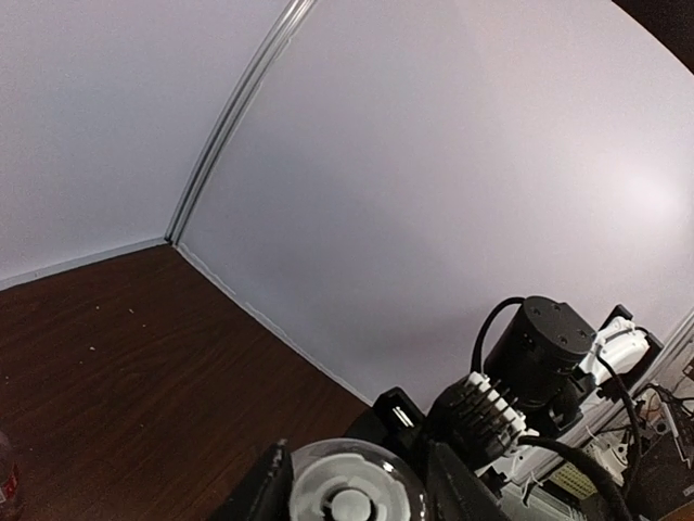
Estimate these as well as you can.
The distance between the lens and the cap seen at x=349, y=494 is 8.3 cm.
The distance between the lens and the surface at x=192, y=115 is 60.3 cm.
The distance between the lens and the surface at x=189, y=106 is 57.8 cm.
The distance between the lens and the surface at x=148, y=86 is 46.0 cm.
The distance between the lens and the surface at x=252, y=355 is 61.8 cm.
The distance between the lens and the surface at x=582, y=435 is 63.7 cm.
Measured from the camera, the surface at x=566, y=53 is 51.5 cm away.
The distance between the camera and the surface at x=392, y=212 comes out to 66.6 cm.
